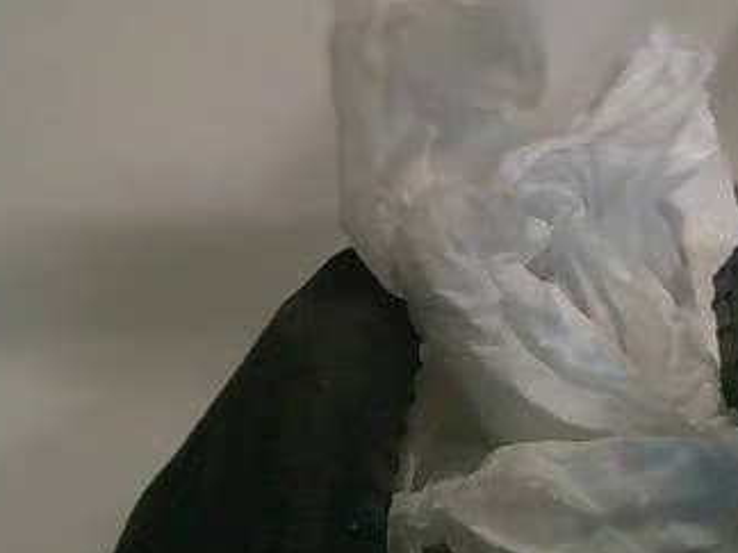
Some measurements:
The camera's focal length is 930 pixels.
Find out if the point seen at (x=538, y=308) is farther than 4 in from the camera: no
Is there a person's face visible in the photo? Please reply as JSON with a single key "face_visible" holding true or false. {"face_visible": false}
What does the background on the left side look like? It is a plain, pale greyish surface with a soft, darker shadowy band across it.
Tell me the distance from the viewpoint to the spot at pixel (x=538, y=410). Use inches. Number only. 3.0
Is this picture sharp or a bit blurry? It is a bit blurry, with soft detail and rather dim lighting.
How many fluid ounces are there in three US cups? 24 fluid ounces
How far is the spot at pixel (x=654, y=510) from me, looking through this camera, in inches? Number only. 2.8
